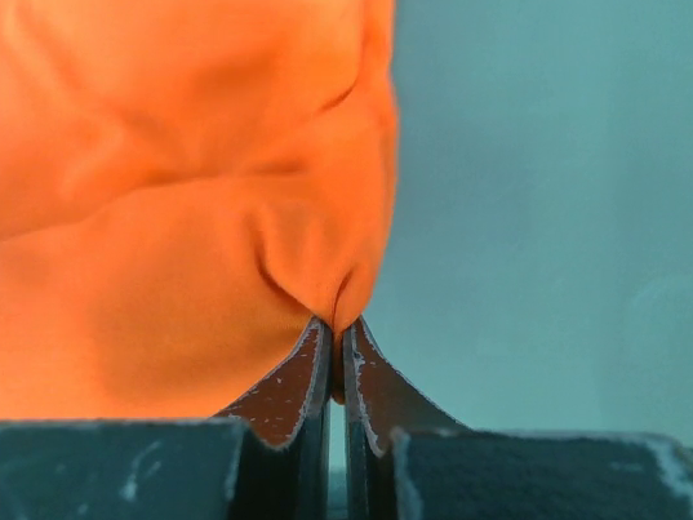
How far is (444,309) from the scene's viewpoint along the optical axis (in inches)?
10.13

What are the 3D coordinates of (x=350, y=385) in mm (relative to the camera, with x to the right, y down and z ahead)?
(1, 23, 94)

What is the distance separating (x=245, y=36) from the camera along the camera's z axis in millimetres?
206

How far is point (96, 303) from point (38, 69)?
4.03 inches

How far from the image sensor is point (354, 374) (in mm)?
97

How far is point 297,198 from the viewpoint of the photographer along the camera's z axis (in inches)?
7.70

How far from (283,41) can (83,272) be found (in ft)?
0.409

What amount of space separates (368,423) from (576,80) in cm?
21.9

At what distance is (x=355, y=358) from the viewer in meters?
0.106

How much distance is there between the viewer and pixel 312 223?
189 mm

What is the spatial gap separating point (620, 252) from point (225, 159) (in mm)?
191

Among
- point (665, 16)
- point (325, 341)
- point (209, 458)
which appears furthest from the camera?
point (665, 16)

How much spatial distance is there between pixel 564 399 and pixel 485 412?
0.041 meters

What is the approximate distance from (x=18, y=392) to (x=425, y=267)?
186 millimetres

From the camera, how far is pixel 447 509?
0.099 feet

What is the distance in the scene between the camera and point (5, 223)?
0.215 m

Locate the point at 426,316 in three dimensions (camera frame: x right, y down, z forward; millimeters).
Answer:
(41, 29, 259)

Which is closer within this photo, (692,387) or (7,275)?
(7,275)

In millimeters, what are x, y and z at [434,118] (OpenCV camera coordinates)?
(42, -68, 242)

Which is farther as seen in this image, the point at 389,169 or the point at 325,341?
the point at 389,169

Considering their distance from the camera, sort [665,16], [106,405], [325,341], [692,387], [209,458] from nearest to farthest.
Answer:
[209,458]
[325,341]
[106,405]
[665,16]
[692,387]

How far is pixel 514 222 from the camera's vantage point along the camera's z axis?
0.809 ft

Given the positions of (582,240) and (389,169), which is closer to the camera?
(389,169)
